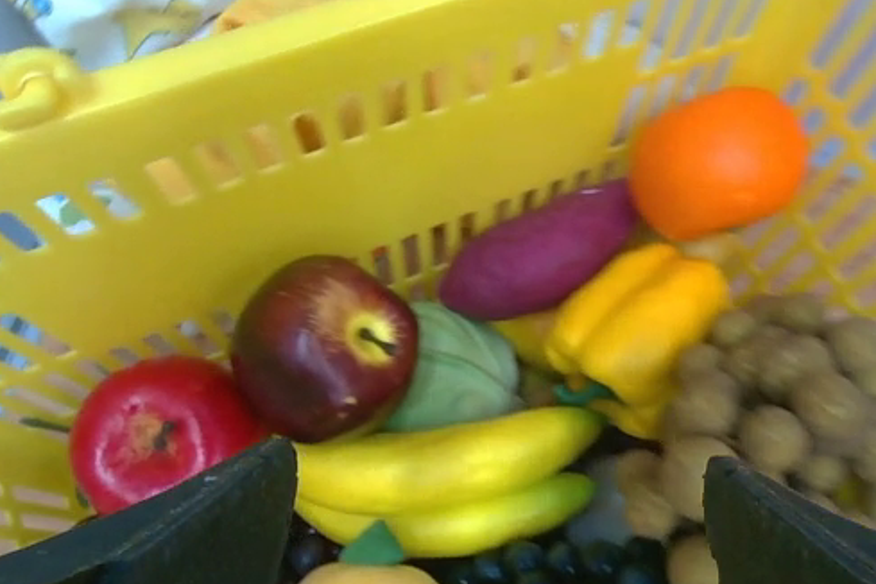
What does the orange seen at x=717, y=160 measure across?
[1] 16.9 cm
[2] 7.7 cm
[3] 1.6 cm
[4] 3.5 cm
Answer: [2]
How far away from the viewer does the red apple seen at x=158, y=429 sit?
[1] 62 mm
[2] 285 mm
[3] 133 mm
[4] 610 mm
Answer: [2]
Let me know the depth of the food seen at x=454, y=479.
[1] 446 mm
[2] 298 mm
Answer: [2]
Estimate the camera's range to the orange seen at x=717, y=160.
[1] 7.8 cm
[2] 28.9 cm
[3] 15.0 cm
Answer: [2]
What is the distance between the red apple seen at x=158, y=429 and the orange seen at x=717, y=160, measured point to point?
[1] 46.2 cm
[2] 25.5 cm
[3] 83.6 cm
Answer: [2]
